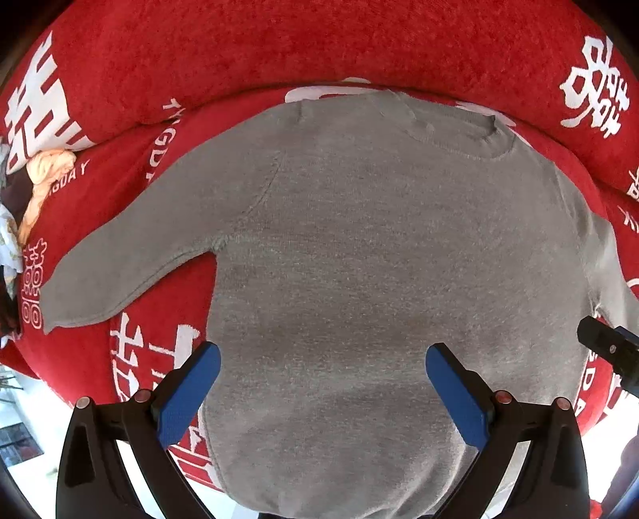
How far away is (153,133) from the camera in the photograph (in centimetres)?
25.1

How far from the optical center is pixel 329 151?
0.701 feet

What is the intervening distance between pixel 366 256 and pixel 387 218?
40mm

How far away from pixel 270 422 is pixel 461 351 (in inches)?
6.79

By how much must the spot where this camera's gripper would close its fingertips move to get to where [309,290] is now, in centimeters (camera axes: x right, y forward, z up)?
(-0.9, 7.0, 2.0)

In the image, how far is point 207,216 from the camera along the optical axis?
207 millimetres

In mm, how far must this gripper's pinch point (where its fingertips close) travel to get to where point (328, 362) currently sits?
65

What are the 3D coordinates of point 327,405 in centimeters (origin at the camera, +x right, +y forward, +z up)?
(0.6, 17.8, -10.6)

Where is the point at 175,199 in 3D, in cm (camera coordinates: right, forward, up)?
(-14.8, 21.3, 7.4)

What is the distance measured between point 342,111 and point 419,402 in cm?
28.1

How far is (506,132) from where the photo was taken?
199 mm

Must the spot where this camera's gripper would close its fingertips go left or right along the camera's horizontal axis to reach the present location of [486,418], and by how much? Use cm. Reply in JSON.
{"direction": "right", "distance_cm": 5.4}

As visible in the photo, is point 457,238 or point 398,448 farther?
point 457,238

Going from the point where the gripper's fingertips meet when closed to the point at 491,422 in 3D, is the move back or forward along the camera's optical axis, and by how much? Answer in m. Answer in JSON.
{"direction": "back", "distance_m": 0.077}

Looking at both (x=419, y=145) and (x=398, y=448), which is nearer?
(x=398, y=448)

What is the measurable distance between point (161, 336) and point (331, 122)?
0.268 metres

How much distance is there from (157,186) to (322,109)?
0.199 meters

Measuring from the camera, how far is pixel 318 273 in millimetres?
202

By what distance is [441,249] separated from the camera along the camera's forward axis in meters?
0.200

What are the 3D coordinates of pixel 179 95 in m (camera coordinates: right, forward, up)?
(-0.186, 0.222, 0.233)

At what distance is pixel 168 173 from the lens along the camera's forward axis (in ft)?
0.734

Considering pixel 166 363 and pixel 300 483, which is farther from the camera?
pixel 166 363

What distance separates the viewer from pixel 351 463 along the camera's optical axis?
0.161 m

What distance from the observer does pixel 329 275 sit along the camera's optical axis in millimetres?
202

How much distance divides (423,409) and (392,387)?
0.034m
